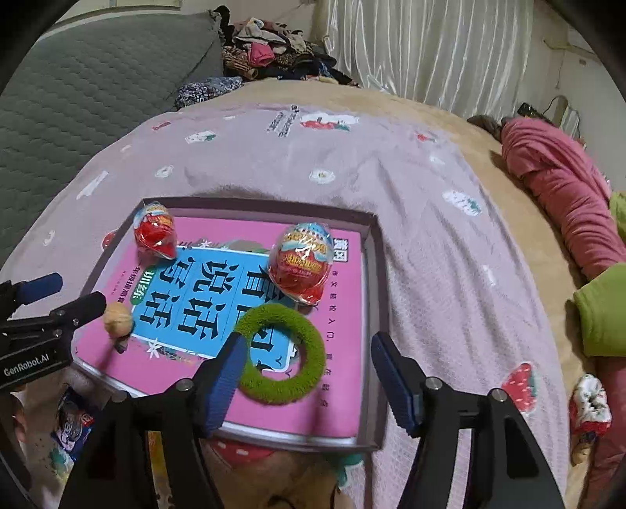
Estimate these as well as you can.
The distance of the surface at (198, 379) from the surface at (376, 118) is about 73.6 cm.
The 3D distance between the surface at (304, 328) and the surface at (150, 207) comes to 20.7 cm.
Looking through the camera, the surface at (225, 201) is about 26.2 cm away.
In camera coordinates, the surface at (376, 118) has a depth of 57.3 cm.
The range from the camera to the surface at (198, 379) is 7.5 cm.
The distance from the camera to the surface at (150, 207) is 21.3 cm.
